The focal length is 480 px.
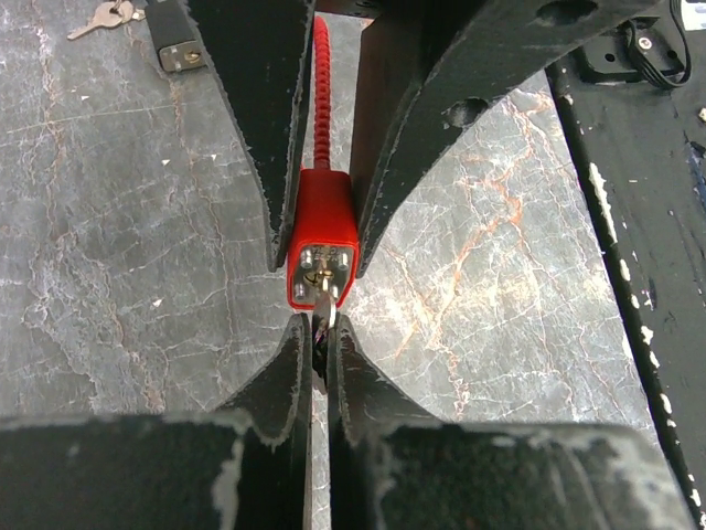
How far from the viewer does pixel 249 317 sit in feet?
0.715

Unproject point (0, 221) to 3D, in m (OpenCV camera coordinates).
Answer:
(-0.166, -0.021, 0.214)

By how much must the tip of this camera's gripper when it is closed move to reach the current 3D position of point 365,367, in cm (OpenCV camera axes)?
(1.2, 0.2, -4.8)

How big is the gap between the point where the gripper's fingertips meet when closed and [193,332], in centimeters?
9.0

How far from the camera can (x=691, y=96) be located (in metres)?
0.288

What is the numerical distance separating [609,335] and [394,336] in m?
0.108

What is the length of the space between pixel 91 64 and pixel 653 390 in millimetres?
329

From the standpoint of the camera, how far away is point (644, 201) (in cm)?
26.6

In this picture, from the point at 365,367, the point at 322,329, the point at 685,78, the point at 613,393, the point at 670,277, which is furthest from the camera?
the point at 685,78

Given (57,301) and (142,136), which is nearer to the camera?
(57,301)

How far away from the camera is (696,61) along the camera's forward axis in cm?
29.7

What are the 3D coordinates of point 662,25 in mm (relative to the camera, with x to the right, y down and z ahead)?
(185, -144, 295)

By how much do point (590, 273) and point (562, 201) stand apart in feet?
0.133

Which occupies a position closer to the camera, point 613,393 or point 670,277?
point 613,393

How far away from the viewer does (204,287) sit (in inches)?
8.61

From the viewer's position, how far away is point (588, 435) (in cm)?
3.4

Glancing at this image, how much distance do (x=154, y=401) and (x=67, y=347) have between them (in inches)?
1.81

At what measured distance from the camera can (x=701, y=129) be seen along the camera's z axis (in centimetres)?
28.2

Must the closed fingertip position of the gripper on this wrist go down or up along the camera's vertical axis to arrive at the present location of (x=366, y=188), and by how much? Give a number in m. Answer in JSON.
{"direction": "up", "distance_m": 0.039}

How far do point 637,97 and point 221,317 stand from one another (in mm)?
266

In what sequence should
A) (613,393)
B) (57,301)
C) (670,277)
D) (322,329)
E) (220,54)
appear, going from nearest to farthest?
(220,54)
(322,329)
(57,301)
(613,393)
(670,277)

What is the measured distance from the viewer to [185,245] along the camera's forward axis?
223 millimetres

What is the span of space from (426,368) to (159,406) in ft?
0.394

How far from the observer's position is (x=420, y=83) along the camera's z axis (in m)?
0.087

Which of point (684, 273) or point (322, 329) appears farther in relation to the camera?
point (684, 273)

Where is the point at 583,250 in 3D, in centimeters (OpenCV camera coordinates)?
(11.8, -0.8, 25.2)

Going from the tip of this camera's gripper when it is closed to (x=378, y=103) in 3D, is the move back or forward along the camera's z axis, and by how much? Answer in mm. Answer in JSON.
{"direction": "back", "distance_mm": 34}
